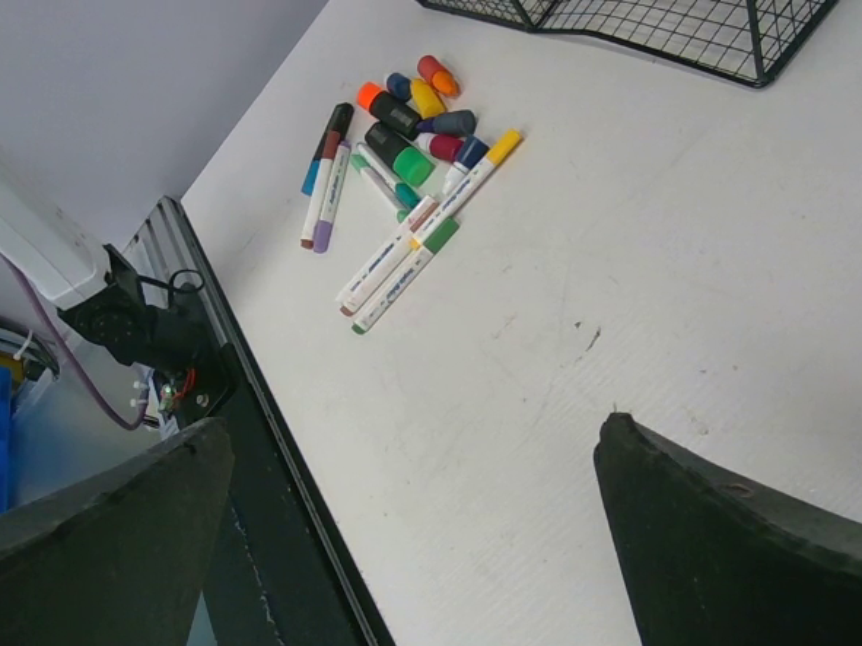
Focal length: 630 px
1. The distance from the gripper fingertips to the yellow cap @ 509,142 is what in centimeters?
Estimated at 39.3 centimeters.
